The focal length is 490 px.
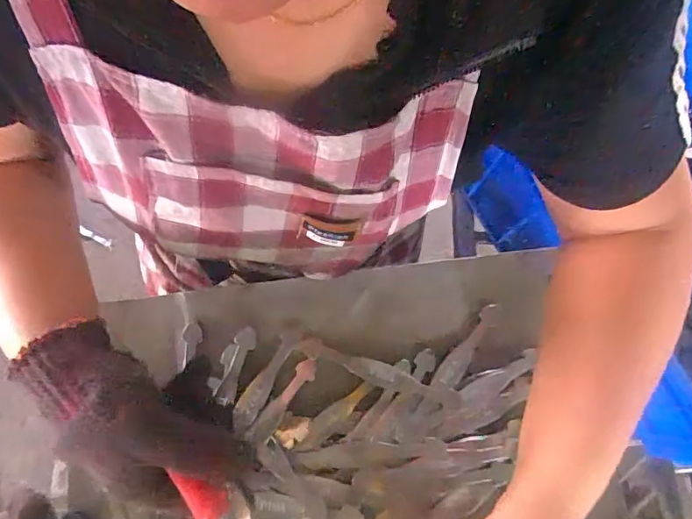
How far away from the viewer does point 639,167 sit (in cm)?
30.4

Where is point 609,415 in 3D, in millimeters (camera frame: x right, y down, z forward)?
(158, 94, 301)

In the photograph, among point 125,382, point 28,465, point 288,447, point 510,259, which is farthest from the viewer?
point 28,465

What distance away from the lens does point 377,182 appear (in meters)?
0.29

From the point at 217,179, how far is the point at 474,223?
51.8 centimetres

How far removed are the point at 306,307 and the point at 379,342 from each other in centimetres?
7.3

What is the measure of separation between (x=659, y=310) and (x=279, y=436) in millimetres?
296

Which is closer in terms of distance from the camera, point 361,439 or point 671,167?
point 671,167

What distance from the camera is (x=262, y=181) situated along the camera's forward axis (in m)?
0.28

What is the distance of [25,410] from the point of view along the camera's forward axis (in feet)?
4.03

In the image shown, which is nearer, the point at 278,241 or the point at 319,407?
the point at 278,241

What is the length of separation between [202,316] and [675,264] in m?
0.37

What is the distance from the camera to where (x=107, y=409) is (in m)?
0.27

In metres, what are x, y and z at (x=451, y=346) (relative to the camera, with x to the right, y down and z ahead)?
(0.094, 0.078, 0.442)

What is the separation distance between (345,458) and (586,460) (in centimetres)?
19.1

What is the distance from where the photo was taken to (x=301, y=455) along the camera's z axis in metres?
0.41

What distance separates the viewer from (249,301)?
43.9 centimetres

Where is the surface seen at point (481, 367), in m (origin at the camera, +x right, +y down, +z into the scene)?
(0.119, 0.096, 0.436)

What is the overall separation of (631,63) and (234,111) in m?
0.21

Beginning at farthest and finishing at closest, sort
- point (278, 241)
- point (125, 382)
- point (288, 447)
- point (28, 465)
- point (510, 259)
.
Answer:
point (28, 465), point (510, 259), point (288, 447), point (278, 241), point (125, 382)

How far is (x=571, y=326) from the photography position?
333mm

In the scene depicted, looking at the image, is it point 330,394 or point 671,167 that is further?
point 330,394

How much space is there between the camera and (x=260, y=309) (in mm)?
438
